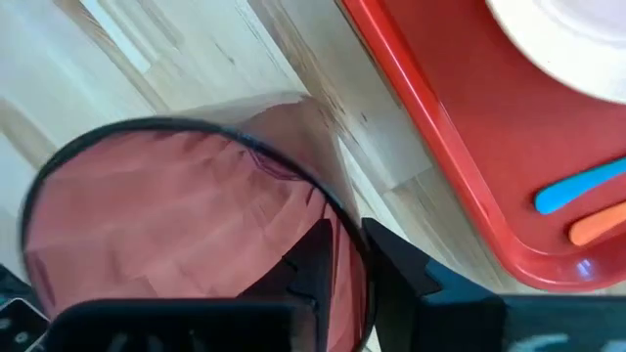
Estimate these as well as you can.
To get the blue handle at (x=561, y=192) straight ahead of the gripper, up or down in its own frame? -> Down.
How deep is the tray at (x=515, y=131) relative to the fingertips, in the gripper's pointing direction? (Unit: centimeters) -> 11.6 centimeters.
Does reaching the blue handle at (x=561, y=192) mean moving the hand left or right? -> Right.
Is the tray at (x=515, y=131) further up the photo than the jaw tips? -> Yes.
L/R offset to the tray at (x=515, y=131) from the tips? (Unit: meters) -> Right 0.123 meters.
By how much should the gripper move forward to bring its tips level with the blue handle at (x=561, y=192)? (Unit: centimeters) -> 11.3 centimeters.
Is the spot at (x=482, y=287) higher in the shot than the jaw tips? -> No.
